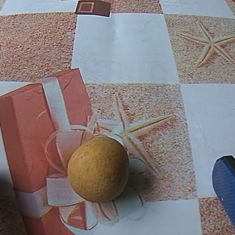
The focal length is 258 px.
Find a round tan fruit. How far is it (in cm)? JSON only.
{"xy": [97, 170], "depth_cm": 9.3}
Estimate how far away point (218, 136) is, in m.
0.124
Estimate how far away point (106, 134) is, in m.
0.126
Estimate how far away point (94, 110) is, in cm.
13.5
